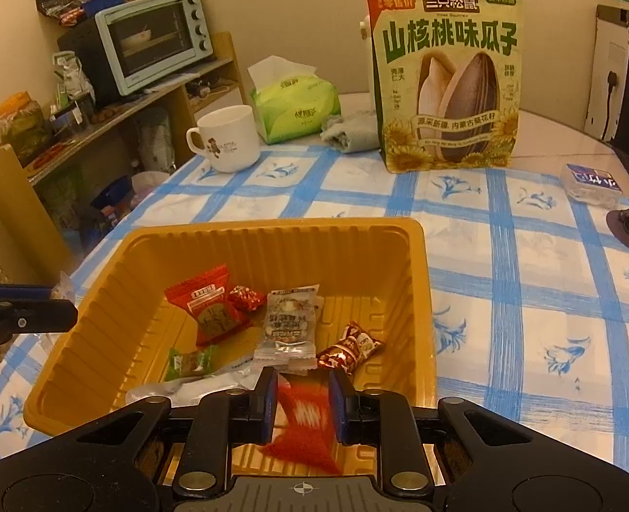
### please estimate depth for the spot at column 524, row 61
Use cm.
Approx. 84.0 cm

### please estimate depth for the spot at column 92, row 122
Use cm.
Approx. 83.6 cm

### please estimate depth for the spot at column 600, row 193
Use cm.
Approx. 36.3 cm

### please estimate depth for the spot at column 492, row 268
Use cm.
Approx. 31.9 cm

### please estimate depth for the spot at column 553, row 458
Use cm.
Approx. 5.2 cm

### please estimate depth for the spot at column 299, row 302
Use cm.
Approx. 28.6 cm

